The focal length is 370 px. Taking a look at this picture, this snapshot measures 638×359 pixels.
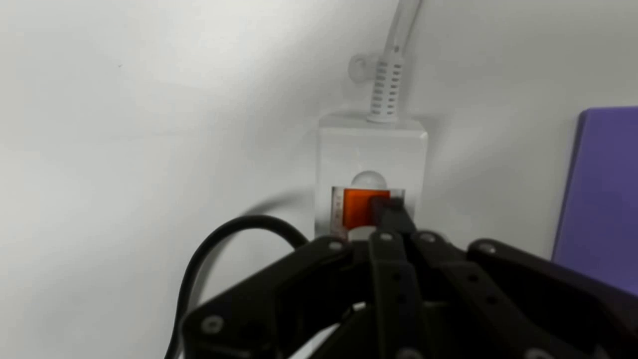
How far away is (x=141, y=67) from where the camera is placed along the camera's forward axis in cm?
18.9

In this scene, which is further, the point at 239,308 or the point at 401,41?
the point at 401,41

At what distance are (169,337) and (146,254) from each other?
16.6cm

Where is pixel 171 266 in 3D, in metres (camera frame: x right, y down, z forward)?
(-0.093, 0.053, 0.229)

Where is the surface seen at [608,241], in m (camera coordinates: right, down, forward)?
(0.163, 0.034, 0.208)

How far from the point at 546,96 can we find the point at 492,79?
0.096 ft

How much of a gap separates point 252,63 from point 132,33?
62 mm

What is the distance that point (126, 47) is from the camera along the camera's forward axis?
0.611 ft

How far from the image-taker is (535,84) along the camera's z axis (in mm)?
184

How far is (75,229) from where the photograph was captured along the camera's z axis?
22.4 centimetres

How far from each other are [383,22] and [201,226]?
0.15 meters

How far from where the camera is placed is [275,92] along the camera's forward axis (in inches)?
7.49

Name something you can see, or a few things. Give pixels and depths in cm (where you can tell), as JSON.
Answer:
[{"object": "extension cable", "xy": [371, 149]}, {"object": "black cable", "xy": [254, 221]}, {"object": "red-orange switch", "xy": [357, 207], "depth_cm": 17.1}, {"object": "purple sheet", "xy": [602, 199], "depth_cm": 20.1}]

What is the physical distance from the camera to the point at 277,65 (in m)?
0.19

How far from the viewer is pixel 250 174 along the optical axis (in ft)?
0.68

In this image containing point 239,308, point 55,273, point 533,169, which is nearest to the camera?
point 239,308

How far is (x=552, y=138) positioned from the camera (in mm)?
192

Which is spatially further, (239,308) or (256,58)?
(256,58)
